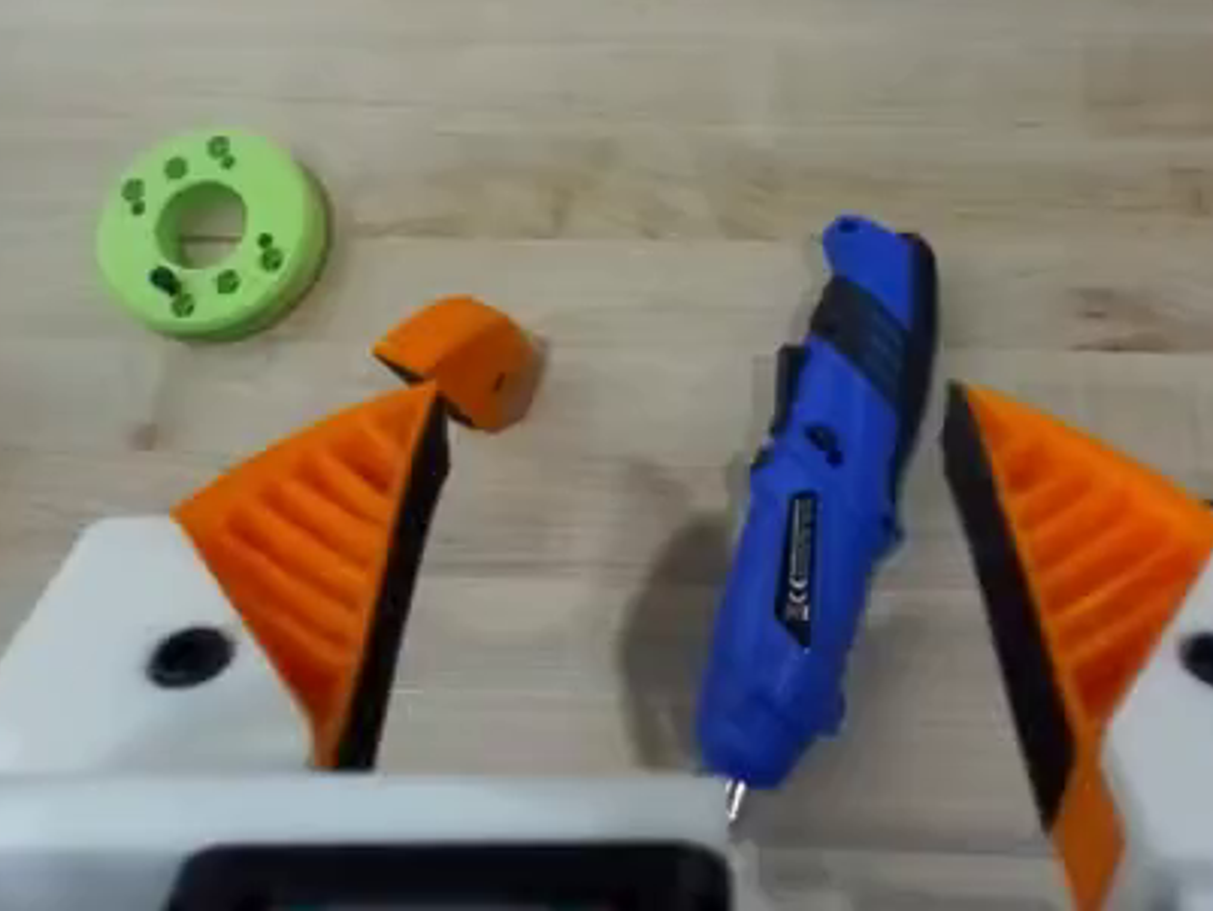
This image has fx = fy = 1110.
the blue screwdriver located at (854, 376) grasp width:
53 mm
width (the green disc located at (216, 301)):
87 mm
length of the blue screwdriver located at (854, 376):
200 mm
